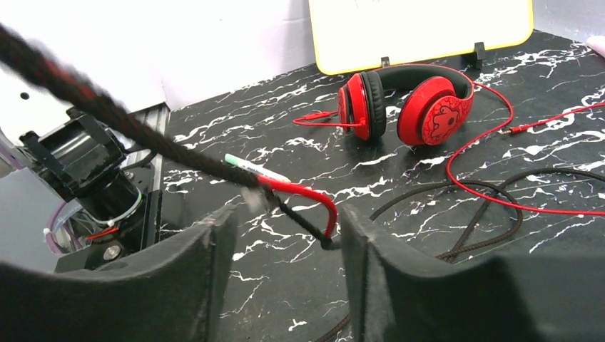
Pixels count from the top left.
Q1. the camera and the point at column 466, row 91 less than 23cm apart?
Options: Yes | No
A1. No

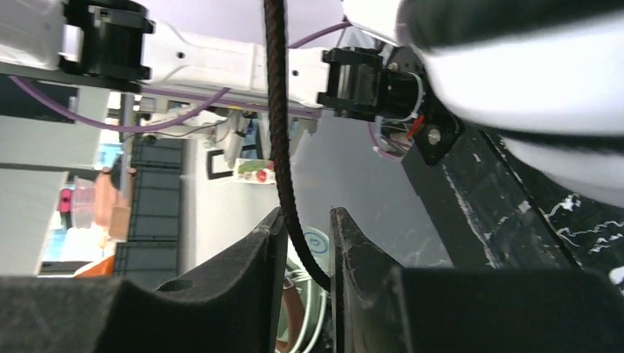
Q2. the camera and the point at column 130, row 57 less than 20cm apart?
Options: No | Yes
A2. No

